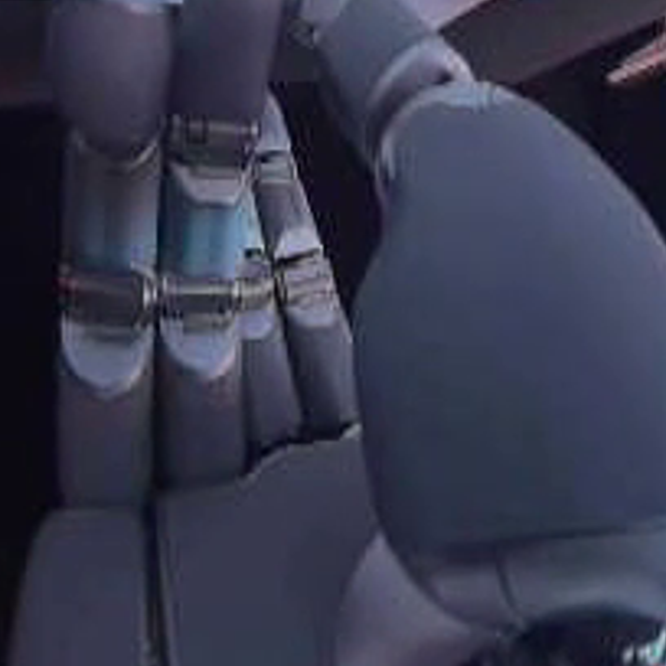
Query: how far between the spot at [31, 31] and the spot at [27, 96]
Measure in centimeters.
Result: approx. 5.0cm
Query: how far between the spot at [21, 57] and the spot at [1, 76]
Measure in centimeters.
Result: approx. 1.6cm
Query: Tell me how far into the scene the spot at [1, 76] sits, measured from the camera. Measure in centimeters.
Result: approx. 13.8cm
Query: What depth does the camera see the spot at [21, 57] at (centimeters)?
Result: approx. 13.2cm
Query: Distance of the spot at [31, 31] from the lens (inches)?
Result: approx. 4.7in
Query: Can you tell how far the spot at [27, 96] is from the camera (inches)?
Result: approx. 6.3in
